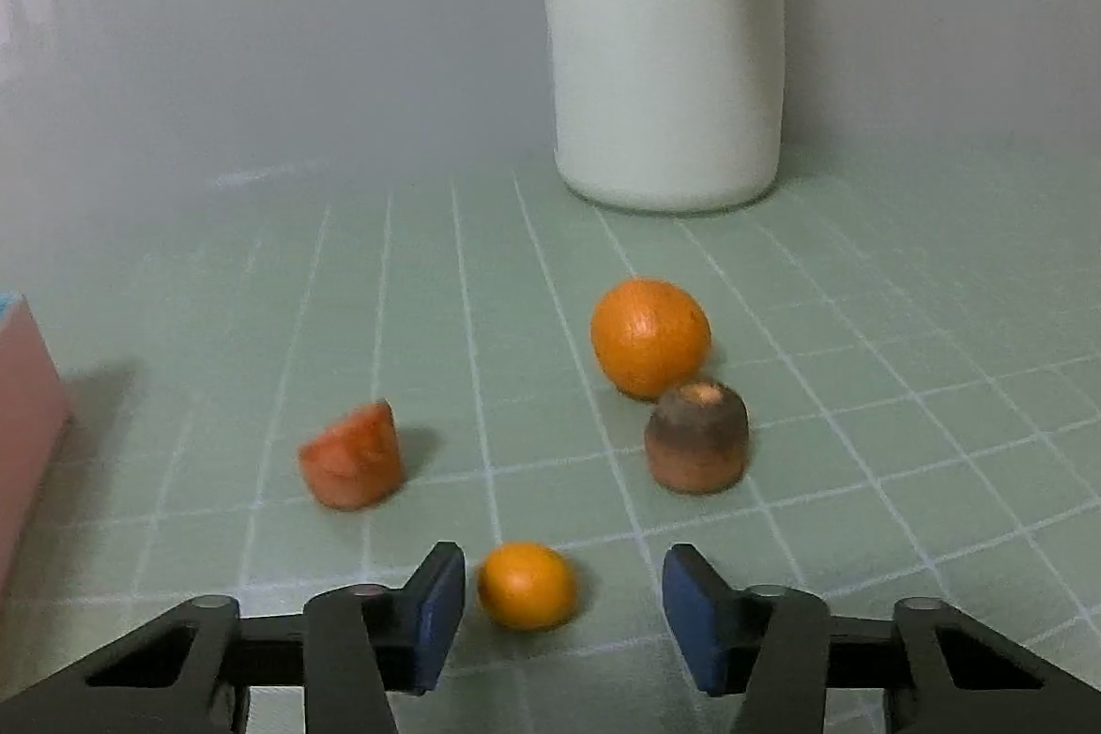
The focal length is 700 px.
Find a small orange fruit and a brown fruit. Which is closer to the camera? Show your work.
Small orange fruit: pixel (527, 586), depth ≈ 15.0 cm
Brown fruit: pixel (696, 435), depth ≈ 18.1 cm
Depths: 15.0 < 18.1
Answer: small orange fruit
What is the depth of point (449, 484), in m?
0.20
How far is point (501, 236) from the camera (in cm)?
33.8
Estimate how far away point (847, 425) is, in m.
0.21
